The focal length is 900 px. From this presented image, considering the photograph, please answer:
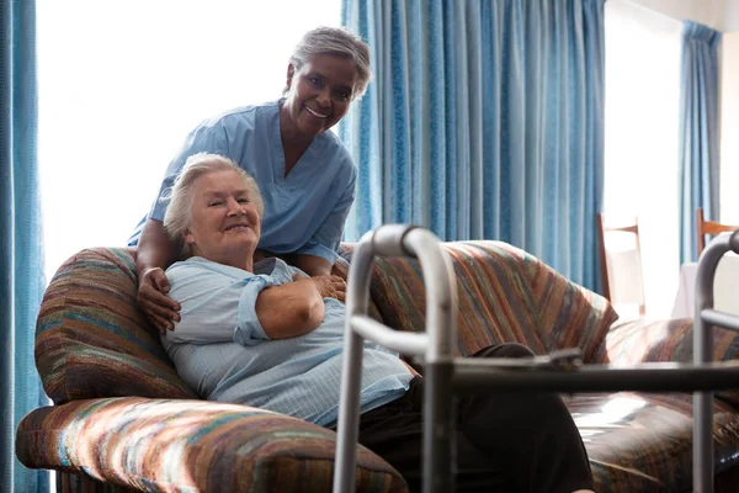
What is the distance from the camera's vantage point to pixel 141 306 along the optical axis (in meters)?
1.77

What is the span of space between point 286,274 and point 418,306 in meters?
0.50

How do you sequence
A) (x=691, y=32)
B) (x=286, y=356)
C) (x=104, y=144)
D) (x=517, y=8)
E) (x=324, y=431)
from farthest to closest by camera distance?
(x=691, y=32)
(x=517, y=8)
(x=104, y=144)
(x=286, y=356)
(x=324, y=431)

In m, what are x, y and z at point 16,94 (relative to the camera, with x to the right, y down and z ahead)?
(-0.90, -0.39, 2.30)

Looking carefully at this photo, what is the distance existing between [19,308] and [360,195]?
136 centimetres

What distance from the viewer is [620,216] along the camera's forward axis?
18.0 ft

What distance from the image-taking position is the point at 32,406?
2.40m

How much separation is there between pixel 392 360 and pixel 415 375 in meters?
0.05

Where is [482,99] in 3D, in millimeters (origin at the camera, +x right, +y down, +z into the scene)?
(490, -640, 3920)

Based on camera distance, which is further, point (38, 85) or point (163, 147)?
point (163, 147)

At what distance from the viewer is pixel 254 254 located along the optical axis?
2.11 meters

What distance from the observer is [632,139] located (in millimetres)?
5590

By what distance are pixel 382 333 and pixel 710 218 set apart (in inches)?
220

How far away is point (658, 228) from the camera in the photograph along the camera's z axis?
5.79 metres

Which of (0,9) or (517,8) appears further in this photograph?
(517,8)

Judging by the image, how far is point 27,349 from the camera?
237 centimetres

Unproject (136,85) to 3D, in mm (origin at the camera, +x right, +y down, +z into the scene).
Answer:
(-723, -498, 2791)

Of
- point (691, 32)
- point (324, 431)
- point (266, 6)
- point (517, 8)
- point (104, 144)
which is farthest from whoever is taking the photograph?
point (691, 32)

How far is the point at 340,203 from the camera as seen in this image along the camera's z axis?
2.29 metres

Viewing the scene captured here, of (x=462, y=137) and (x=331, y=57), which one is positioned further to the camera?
(x=462, y=137)

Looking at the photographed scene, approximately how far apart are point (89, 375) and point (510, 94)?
283 cm

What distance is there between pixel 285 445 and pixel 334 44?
1221mm

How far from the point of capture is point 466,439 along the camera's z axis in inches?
61.4
